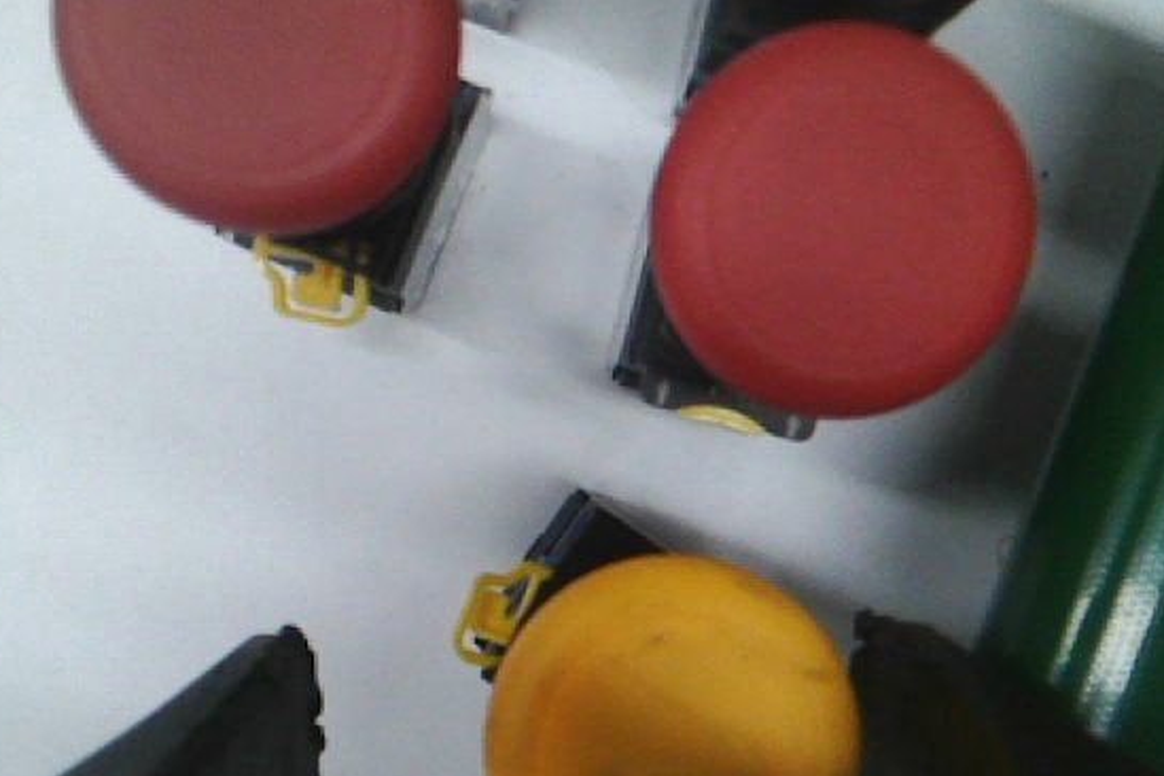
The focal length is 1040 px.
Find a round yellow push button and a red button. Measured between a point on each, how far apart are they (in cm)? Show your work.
Round yellow push button: pixel (675, 736), depth ≈ 10.3 cm
Red button: pixel (844, 234), depth ≈ 10.2 cm
Difference in the image plane ≈ 5.2 cm
Depth difference = 10.3 - 10.2 = 0.1 cm
Total distance = √(difference in the image plane² + depth difference²) = √(5.2² + 0.1²) = 5.2 cm
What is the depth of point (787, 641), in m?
0.103
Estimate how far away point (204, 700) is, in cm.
10.1
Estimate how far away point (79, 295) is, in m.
0.172
